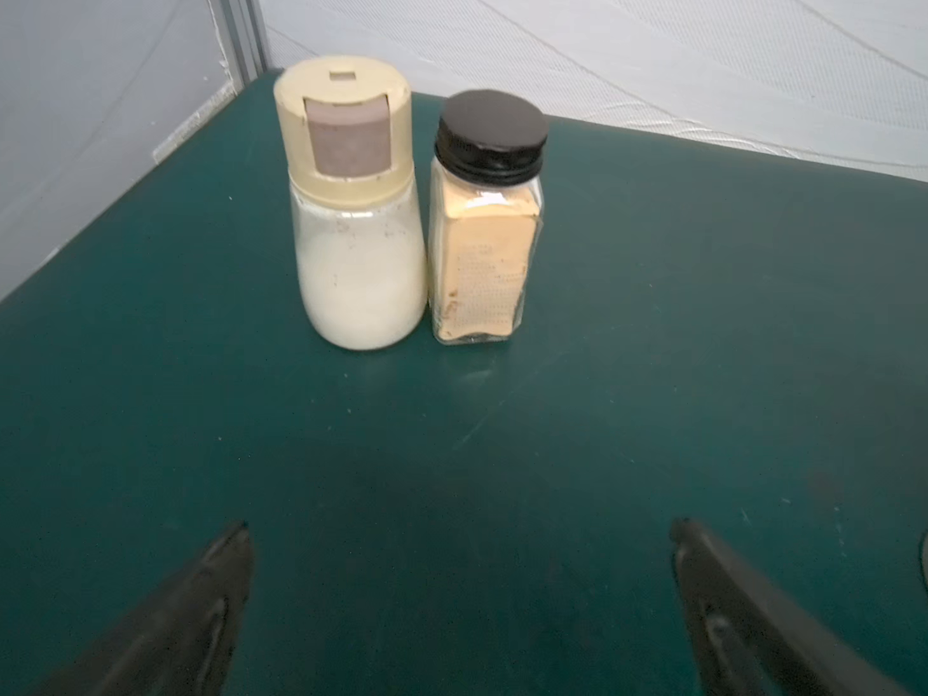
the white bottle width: 1.9 in
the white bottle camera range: 5.8 in
